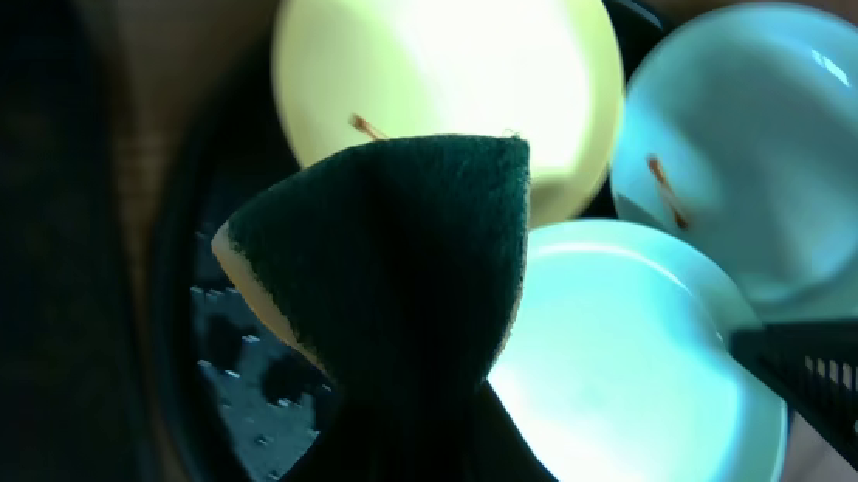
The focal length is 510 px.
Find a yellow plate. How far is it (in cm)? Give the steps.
Pixel: (446, 50)
Opposite edges: (279, 8), (622, 99)
Span in the image = sqrt((622 - 279)**2 + (99 - 8)**2) = 355 px
Actual span ~ 18.6 cm
Depth = focal length * actual span / span in the image = 510 * 18.6 / 355 = 26.7 cm
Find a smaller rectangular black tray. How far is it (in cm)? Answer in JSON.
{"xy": [13, 219], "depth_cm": 22.4}
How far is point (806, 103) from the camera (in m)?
0.312
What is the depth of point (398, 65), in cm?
26.6
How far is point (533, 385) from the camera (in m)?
0.258
